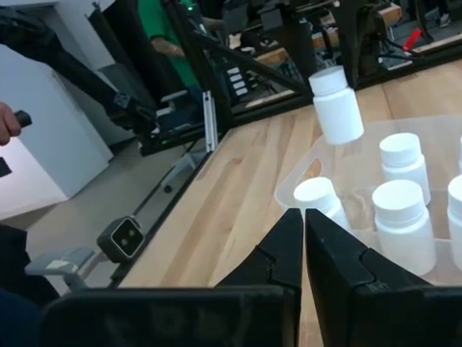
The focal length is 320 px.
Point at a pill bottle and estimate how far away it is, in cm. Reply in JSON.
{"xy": [335, 102], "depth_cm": 29.2}
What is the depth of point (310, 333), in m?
0.255
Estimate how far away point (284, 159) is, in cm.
54.1
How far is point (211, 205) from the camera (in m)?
0.493
